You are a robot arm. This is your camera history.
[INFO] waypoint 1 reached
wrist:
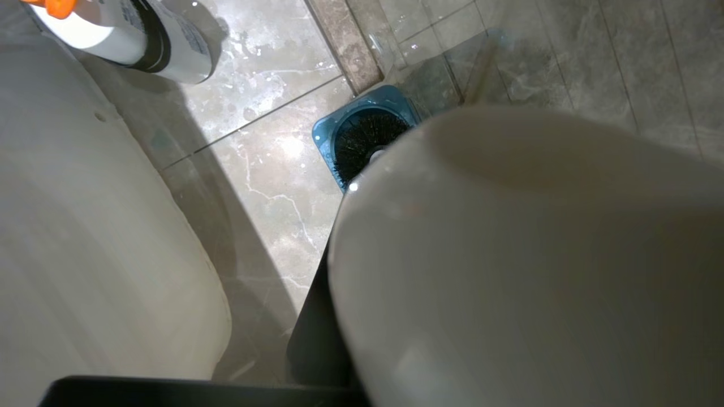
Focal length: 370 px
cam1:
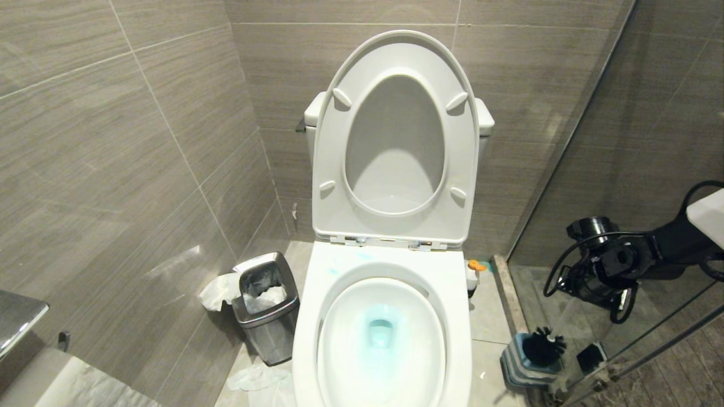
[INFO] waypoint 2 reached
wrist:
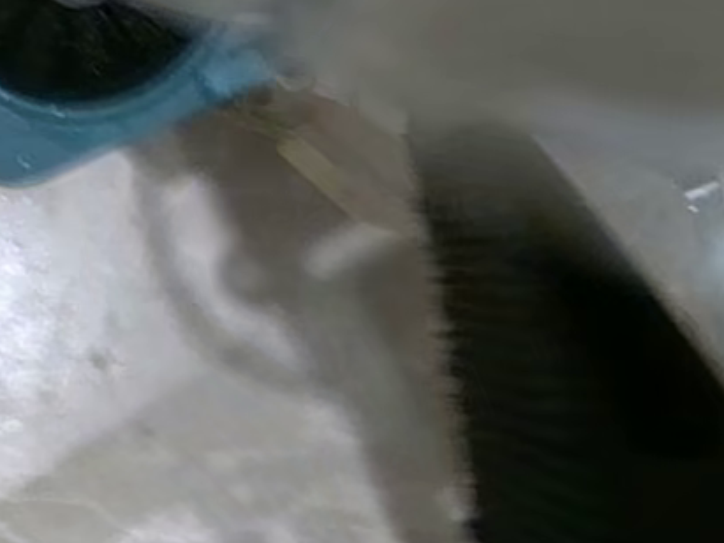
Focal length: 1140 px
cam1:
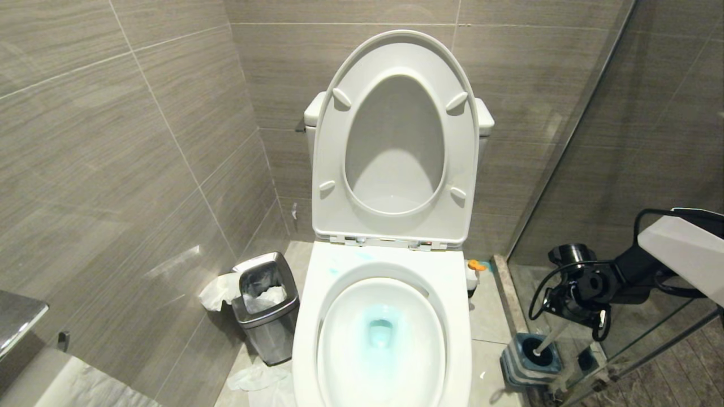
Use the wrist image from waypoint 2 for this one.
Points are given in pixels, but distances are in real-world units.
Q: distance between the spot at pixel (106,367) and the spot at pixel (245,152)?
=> 12.2 cm
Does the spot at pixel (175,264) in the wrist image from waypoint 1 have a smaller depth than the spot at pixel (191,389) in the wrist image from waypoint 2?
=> Yep
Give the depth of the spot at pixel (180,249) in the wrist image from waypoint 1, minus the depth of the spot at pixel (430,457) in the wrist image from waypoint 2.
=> -10.6 cm
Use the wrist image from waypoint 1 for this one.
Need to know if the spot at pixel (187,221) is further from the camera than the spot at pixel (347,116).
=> Yep
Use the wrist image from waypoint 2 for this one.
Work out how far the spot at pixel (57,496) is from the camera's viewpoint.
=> 54.4 cm
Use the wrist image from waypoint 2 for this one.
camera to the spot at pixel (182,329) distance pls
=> 54.2 cm
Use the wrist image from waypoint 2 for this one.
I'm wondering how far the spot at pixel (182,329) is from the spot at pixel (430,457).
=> 14.7 cm
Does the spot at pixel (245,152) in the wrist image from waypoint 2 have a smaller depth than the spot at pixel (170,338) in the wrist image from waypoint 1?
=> Nope
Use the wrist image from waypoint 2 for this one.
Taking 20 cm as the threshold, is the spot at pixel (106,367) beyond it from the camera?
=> Yep
